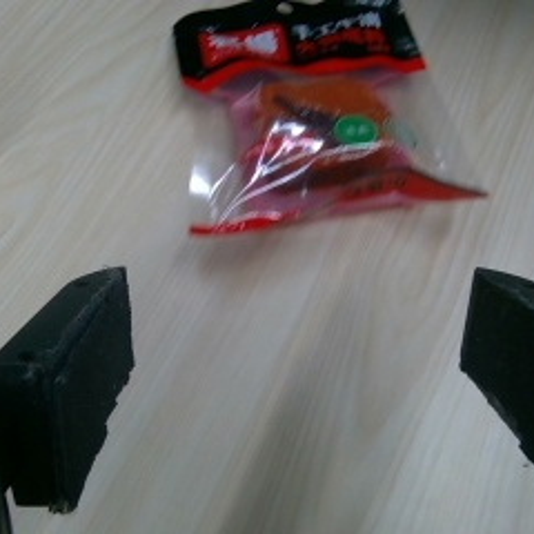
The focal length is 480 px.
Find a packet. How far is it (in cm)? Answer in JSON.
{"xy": [337, 141], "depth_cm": 18.7}
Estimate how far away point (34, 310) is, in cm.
18.1
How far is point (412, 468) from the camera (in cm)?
15.3
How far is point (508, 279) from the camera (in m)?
0.092
